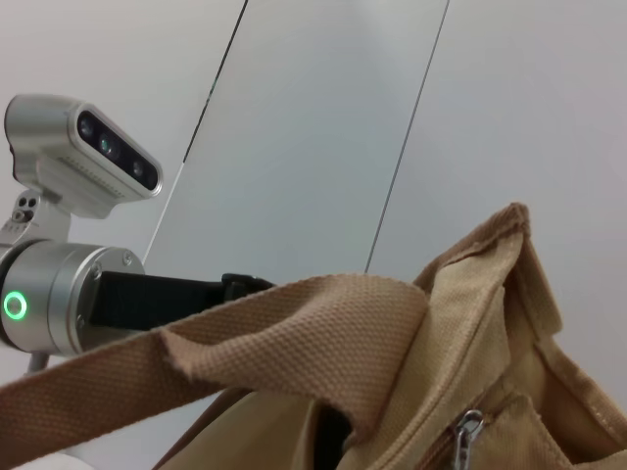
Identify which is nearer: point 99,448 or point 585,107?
point 585,107

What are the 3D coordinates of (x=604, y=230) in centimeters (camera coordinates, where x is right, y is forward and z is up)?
(28.5, 59.8, 0.6)

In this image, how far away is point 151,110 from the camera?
37.05 inches

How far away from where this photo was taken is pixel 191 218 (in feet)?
3.090

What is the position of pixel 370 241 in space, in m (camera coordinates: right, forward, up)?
(0.064, 0.742, -0.006)

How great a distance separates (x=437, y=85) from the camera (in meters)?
0.782

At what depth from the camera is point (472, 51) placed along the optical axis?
0.773m

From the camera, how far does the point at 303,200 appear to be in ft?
2.724

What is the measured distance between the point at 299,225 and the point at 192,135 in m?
0.316

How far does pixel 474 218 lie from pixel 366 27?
1.249ft

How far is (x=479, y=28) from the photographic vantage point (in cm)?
78.2

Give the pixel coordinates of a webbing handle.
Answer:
(293, 322)

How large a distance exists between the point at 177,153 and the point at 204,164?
5.2cm

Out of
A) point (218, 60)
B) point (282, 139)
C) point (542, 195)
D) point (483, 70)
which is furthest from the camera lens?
point (218, 60)

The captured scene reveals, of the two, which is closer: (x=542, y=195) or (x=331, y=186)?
(x=542, y=195)

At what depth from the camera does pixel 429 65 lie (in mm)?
803

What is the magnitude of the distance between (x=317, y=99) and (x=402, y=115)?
156 mm

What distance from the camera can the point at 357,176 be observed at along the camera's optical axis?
0.795 metres
